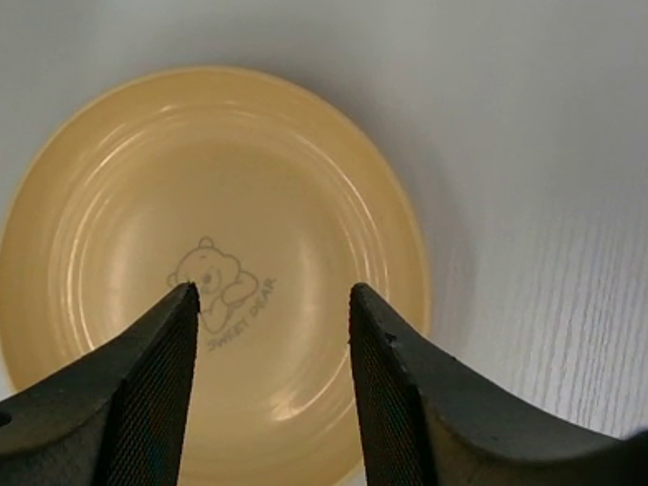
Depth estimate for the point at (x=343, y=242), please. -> 0.285 m, roughly.
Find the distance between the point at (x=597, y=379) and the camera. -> It's roughly 0.277 m from the lens.
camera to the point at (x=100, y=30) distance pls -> Depth: 0.312 m.
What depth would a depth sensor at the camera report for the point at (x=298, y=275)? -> It's 0.291 m away.
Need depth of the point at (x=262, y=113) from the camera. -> Roughly 0.282 m from the viewpoint.
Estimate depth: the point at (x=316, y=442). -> About 0.285 m from the camera.
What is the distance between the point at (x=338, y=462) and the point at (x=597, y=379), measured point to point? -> It comes to 0.113 m.
